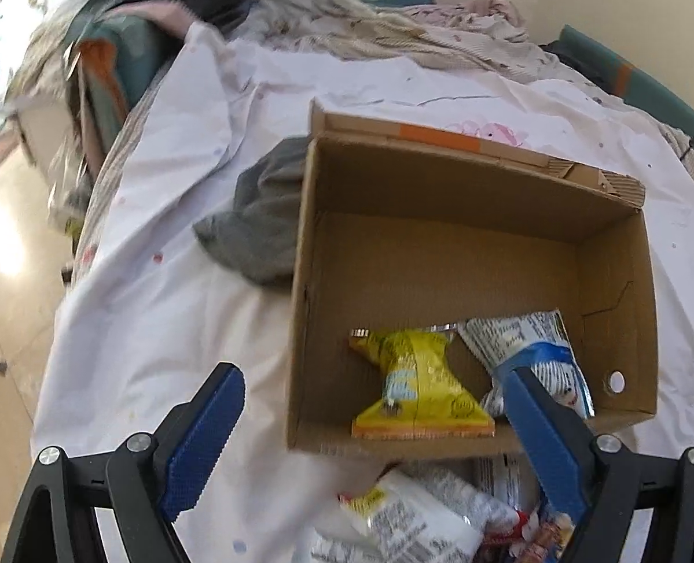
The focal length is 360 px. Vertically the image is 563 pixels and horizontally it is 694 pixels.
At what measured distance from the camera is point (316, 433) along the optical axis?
7.91 inches

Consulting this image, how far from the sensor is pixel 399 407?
203 millimetres

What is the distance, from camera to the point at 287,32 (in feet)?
2.893

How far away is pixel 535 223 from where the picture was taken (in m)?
0.287

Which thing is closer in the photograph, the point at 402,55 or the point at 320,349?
the point at 320,349

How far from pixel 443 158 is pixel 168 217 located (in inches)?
11.38

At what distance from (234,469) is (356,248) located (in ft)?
0.654

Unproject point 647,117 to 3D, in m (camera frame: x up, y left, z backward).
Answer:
(0.416, -0.751, -0.585)

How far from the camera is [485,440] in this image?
194mm

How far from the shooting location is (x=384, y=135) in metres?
0.370

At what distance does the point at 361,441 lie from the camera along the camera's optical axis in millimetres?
190

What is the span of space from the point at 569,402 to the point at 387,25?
948 millimetres

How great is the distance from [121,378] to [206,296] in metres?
0.110

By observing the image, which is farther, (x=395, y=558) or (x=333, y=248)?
(x=333, y=248)

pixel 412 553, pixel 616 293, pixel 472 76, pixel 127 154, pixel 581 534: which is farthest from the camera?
pixel 472 76

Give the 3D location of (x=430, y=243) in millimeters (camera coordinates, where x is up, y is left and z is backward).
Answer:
(33, -73, -303)

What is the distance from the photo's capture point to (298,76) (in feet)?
1.866

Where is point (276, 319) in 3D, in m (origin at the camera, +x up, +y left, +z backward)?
(-0.033, 0.060, -0.300)

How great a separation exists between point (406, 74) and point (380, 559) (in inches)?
32.36

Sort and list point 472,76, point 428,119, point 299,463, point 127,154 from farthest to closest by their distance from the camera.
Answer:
point 472,76
point 428,119
point 127,154
point 299,463

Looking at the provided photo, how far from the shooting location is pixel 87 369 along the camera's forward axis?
246 mm

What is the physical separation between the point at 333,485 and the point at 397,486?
0.052 m

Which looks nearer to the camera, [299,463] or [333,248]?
[299,463]
